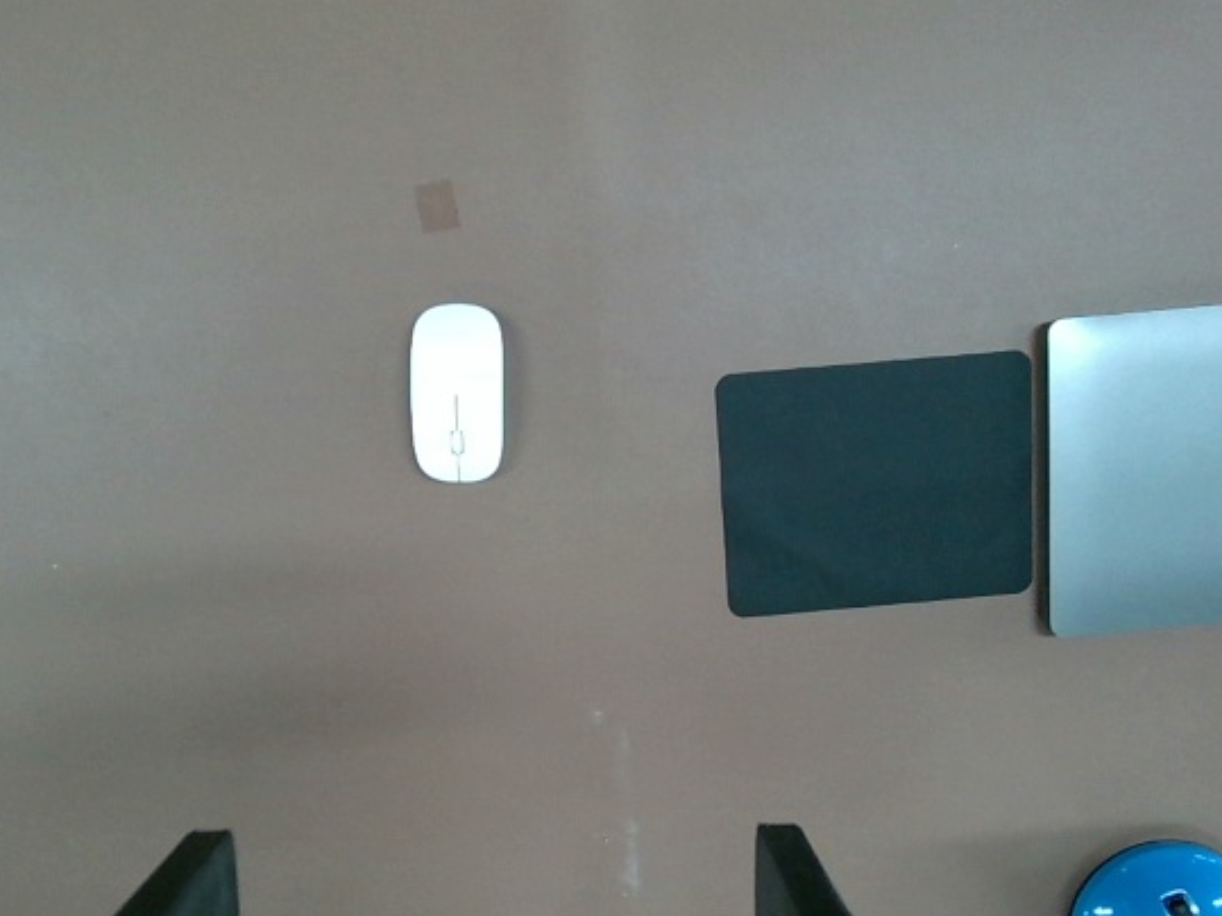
**Question:** Judging by the image, how wide do you think the mouse at pixel column 454, row 359 is, in cm? Format: JSON
**Answer:** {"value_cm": 5.7}

**Question:** What would a ruler say the mouse at pixel column 454, row 359 is, lengthwise, in cm? Format: JSON
**Answer:** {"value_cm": 11.1}

